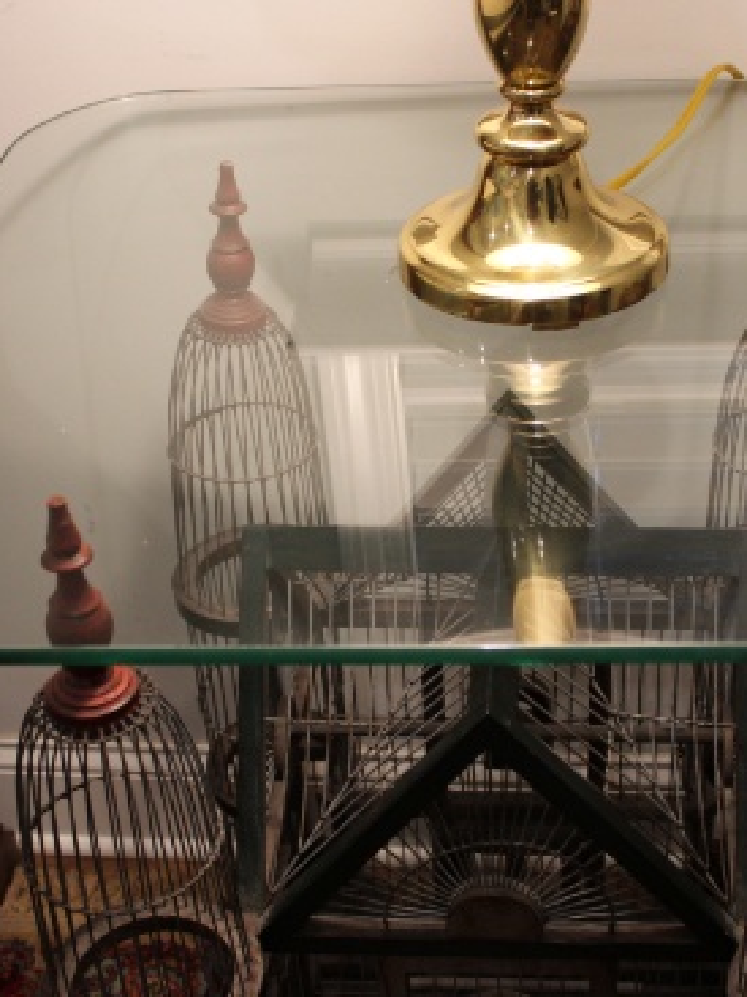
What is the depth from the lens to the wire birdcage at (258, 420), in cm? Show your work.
Edge pixels: (221, 165), (236, 734)
Actual size parallel to the image plane: about 36.4 cm
Size in pixels = sqrt((236 - 221)^2 + (734 - 165)^2) = 569 px
Focal length: about 1640 px
Distance = focal length * actual size / size in pixels = 1640 * 36.4 / 569 = 104.9 cm
